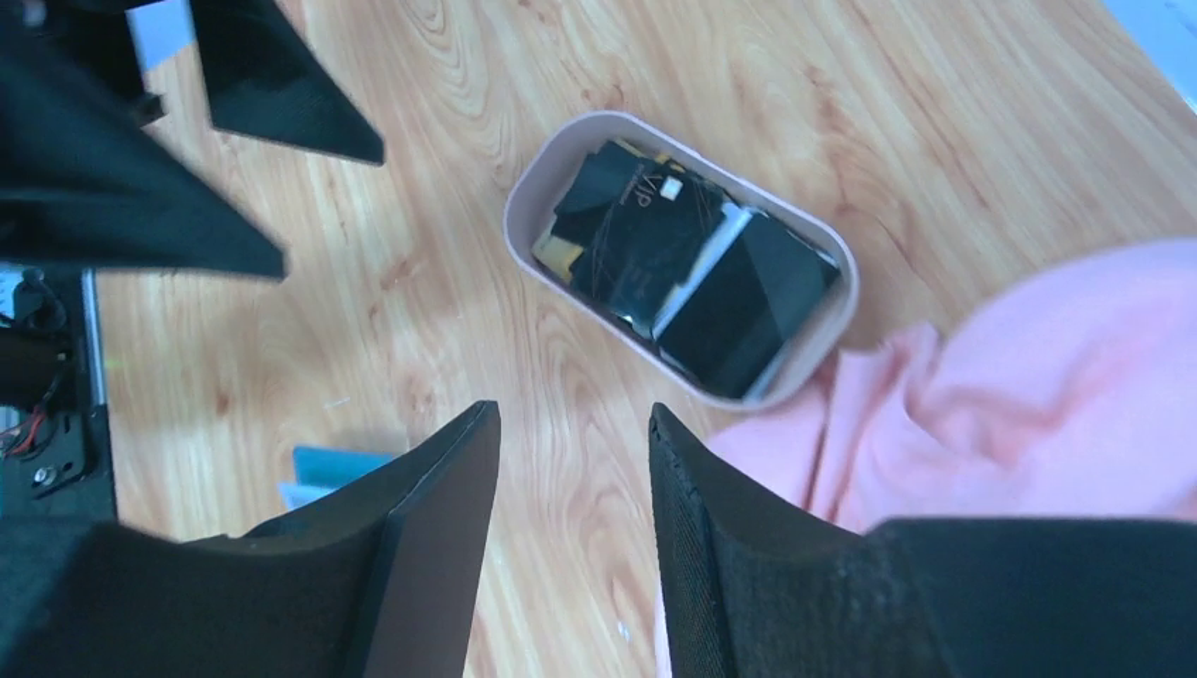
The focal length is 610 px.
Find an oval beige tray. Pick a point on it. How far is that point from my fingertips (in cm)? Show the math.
Where the fingertips would meet: pixel (568, 415), depth: about 14.9 cm
Oval beige tray: pixel (546, 180), depth: about 35.5 cm
Ahead = object depth - fingertip depth = 35.5 - 14.9 = 20.6 cm
Right of the fingertips: about -2.1 cm
Down from the fingertips: about -11.0 cm
Straight-line distance = sqrt(ahead^2 + right^2 + down^2) = sqrt(20.6^2 + (-2.1)^2 + (-11.0)^2) = 23.4 cm
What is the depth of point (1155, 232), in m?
0.276
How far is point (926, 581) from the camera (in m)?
0.031
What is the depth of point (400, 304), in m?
0.409
